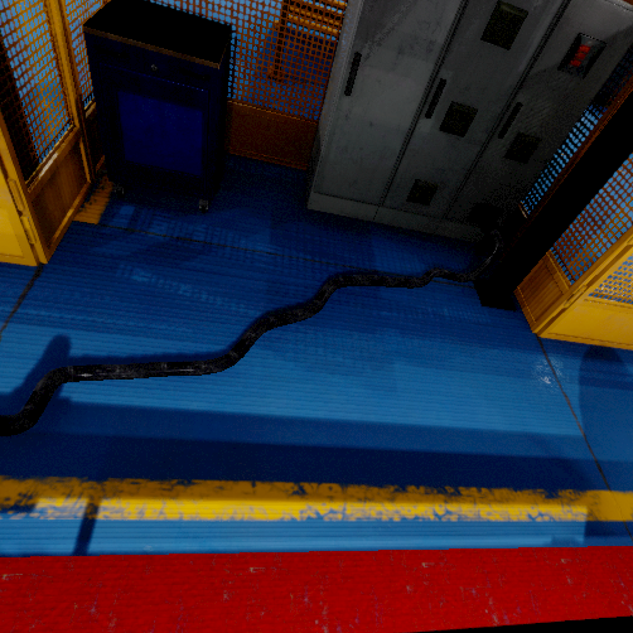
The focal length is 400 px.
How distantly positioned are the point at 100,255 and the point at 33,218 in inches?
19.0

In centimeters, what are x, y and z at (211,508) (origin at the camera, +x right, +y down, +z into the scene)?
(-54, 99, 212)

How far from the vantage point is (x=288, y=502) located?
2218 mm

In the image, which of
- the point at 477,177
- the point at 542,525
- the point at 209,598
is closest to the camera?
the point at 209,598

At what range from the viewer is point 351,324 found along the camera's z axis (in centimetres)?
317

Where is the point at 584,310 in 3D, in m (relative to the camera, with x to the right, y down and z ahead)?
(2.35, -0.05, 3.37)

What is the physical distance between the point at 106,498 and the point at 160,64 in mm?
2625

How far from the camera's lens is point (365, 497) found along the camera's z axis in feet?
7.62

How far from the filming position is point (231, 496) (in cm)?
218

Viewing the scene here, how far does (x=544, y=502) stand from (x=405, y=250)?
8.01 ft

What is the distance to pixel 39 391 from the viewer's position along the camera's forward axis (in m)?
2.16

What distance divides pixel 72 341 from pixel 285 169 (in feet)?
9.14

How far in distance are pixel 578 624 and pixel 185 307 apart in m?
3.05

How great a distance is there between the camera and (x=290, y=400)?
262 cm

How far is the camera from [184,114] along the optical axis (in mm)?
2977

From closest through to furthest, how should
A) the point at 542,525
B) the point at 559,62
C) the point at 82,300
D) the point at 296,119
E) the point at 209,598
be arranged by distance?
the point at 209,598, the point at 542,525, the point at 82,300, the point at 559,62, the point at 296,119

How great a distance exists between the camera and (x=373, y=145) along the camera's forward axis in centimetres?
351

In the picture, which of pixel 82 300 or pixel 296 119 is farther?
pixel 296 119

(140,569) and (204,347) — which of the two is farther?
(204,347)

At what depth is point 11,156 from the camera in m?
2.32

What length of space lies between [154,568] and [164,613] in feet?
0.46

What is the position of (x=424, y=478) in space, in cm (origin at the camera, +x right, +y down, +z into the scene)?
(68, 101, 248)

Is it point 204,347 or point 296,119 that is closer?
point 204,347
